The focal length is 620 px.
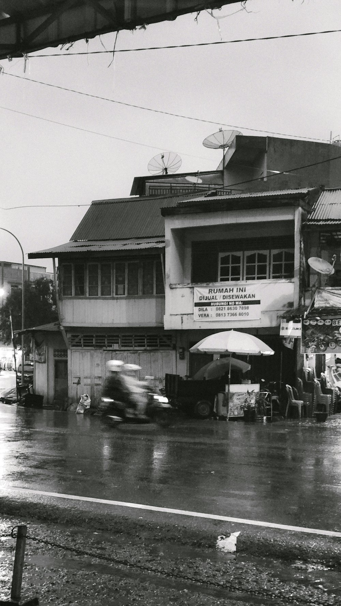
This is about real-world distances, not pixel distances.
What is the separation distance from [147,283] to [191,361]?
3727 mm

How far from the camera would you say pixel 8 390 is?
3431cm

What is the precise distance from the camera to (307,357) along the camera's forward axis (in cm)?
2330

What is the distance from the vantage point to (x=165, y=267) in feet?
77.9

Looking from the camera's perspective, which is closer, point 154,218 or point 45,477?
point 45,477

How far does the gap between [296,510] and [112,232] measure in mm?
21958

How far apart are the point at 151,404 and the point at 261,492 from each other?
8796 millimetres

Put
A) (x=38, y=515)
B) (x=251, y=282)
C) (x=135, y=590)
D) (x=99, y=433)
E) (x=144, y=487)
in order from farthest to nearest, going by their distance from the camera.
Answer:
(x=251, y=282) → (x=99, y=433) → (x=144, y=487) → (x=38, y=515) → (x=135, y=590)

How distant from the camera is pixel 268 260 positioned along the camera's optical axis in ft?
76.1

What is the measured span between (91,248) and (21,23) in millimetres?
19698

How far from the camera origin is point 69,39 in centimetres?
611

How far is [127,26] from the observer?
5.86 meters

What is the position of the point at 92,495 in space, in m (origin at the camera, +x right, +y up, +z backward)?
(-1.02, -2.54, -8.11)

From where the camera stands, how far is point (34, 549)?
6074 mm

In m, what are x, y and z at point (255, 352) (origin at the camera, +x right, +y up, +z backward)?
(2.66, -1.57, -19.36)

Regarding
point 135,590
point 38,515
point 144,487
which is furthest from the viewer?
point 144,487

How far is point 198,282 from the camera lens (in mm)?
24625

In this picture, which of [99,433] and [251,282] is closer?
[99,433]

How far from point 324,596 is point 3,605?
2463mm

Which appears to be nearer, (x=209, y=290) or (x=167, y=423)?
(x=167, y=423)

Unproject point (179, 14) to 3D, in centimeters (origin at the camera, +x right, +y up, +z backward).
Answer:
(9, 265, -568)

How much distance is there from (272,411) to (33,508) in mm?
13956

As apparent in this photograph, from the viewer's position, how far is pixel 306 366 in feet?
75.1
